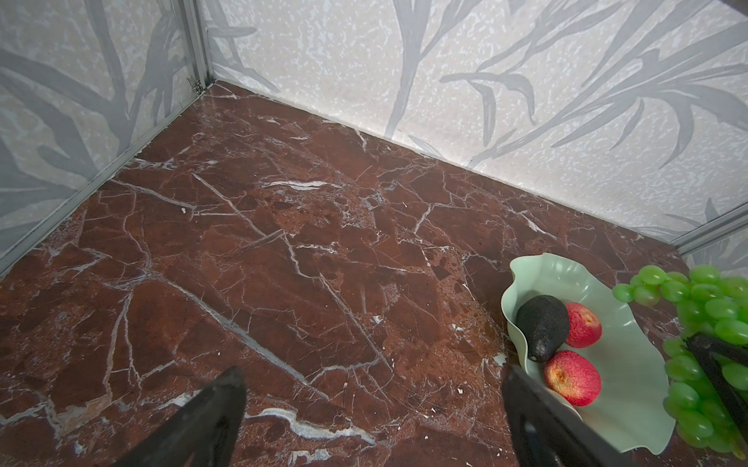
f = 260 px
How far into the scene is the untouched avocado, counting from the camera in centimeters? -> About 33.8 cm.
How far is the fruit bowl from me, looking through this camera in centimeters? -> Estimated at 31.5 cm.
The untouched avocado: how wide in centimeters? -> My estimate is 6.3 cm.
